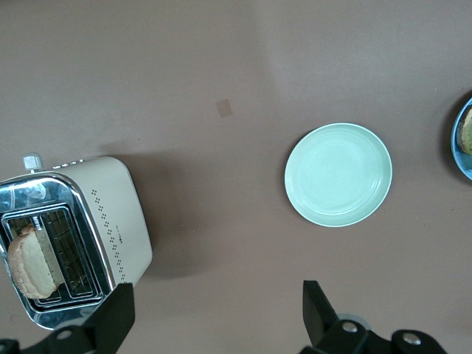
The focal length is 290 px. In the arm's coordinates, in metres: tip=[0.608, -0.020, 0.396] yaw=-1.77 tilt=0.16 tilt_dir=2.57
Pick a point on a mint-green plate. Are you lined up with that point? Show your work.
Mint-green plate: at (338, 169)
Where the gripper would land: (245, 163)
Gap right in the image: about 0.178 m
Gap up in the image: about -0.012 m
Image right, in the arm's axes = (cos(yaw), sin(yaw)) = (cos(-1.77), sin(-1.77)) = (-0.198, -0.980)
Image up, in the arm's axes = (-sin(yaw), cos(yaw)) = (0.980, -0.198)
Move = gap right * image right + gap up * image up = 0.178 * (-0.198, -0.980) + (-0.012) * (0.980, -0.198) = (-0.047, -0.172) m
Goal = tip + move = (0.608, -0.020) + (-0.047, -0.172) = (0.561, -0.192) m
Distance to move = sqrt((-0.047)^2 + (-0.172)^2) = 0.178 m
Lined up (within 0.02 m)? 0.178 >= 0.02, so no
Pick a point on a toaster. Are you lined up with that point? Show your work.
Toaster: at (82, 202)
Where the gripper would land: (245, 163)
Gap right in the image: about -0.222 m
Gap up in the image: about -0.021 m
Image right, in the arm's axes = (cos(yaw), sin(yaw)) = (cos(-1.77), sin(-1.77)) = (-0.198, -0.980)
Image up, in the arm's axes = (-sin(yaw), cos(yaw)) = (0.980, -0.198)
Move = gap right * image right + gap up * image up = -0.222 * (-0.198, -0.980) + (-0.021) * (0.980, -0.198) = (0.023, 0.222) m
Goal = tip + move = (0.608, -0.020) + (0.023, 0.222) = (0.631, 0.202) m
Distance to move = sqrt(0.023^2 + 0.222^2) = 0.223 m
Lined up (within 0.02 m)? 0.223 >= 0.02, so no
